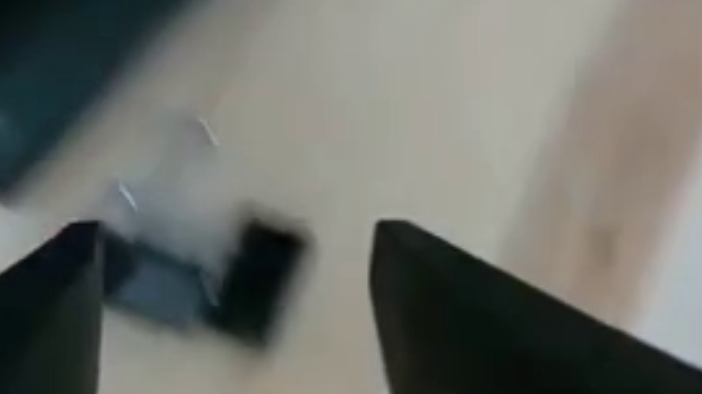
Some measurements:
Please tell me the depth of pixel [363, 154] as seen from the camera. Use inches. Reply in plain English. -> The camera's distance to pixel [363, 154] comes out to 9.4 in.
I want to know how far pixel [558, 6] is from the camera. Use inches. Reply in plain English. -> From the lens, pixel [558, 6] is about 10.4 in away.
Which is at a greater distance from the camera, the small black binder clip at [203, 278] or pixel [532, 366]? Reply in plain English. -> Between the small black binder clip at [203, 278] and pixel [532, 366], the more distant from the lens is the small black binder clip at [203, 278].
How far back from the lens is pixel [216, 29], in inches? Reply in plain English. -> The scene depth at pixel [216, 29] is 9.1 in.
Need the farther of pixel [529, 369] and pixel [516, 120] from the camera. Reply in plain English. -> Comparing how far pixel [529, 369] and pixel [516, 120] are from the camera, the farther is pixel [516, 120].
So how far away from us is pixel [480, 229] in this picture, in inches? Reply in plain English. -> The camera is separated from pixel [480, 229] by 9.7 in.
